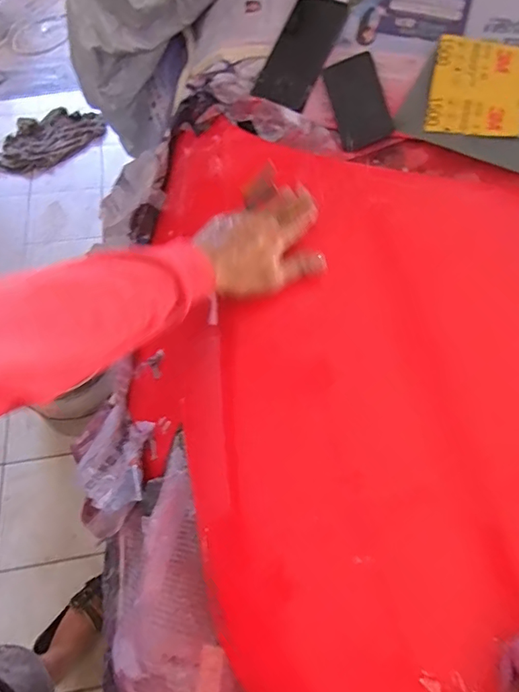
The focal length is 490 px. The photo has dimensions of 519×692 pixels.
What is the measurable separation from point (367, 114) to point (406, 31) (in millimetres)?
142

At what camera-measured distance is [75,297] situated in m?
0.40

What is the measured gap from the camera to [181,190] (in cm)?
74.8

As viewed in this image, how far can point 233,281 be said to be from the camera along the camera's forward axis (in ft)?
1.65

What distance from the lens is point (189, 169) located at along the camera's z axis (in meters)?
0.74

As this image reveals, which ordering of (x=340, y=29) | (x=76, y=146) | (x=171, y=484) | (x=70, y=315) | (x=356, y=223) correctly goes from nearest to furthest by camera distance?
(x=70, y=315) → (x=171, y=484) → (x=356, y=223) → (x=340, y=29) → (x=76, y=146)

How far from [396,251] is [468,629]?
1.257 feet

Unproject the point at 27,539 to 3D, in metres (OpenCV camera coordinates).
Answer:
(-0.629, 0.524, 1.347)

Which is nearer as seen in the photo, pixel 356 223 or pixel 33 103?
pixel 356 223

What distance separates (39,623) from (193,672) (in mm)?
1034

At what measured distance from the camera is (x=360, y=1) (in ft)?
2.25

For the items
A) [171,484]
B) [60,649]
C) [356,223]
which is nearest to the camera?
[171,484]

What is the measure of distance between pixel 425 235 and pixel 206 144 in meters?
0.34

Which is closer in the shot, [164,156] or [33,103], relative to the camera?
[164,156]

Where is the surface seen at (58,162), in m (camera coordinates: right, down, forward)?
(-0.889, -0.810, 2.164)

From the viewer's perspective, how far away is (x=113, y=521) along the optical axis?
59.8cm

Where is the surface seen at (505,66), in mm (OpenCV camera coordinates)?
(322, -365, 643)

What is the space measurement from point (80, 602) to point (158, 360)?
0.92 metres

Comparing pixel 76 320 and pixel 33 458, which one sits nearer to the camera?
pixel 76 320

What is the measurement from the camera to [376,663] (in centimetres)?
43.1

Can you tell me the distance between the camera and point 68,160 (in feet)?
7.13

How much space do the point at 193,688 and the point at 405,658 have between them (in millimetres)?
181

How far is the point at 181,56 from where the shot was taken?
2.794 feet
